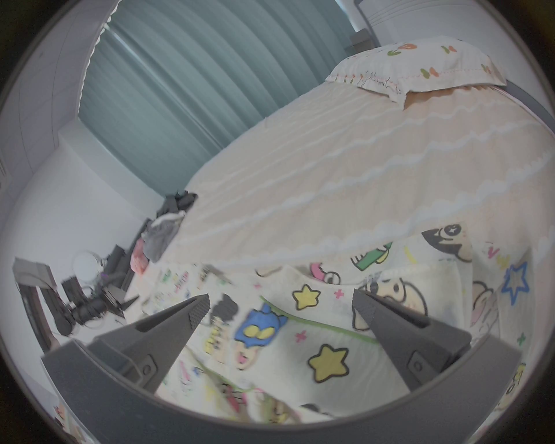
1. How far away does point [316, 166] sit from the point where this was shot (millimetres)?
223mm
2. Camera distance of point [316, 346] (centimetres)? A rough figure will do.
8cm
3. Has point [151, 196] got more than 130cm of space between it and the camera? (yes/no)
yes
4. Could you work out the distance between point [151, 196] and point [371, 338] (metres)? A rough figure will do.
3.01m
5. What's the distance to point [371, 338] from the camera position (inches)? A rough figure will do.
3in
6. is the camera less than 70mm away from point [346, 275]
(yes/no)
no
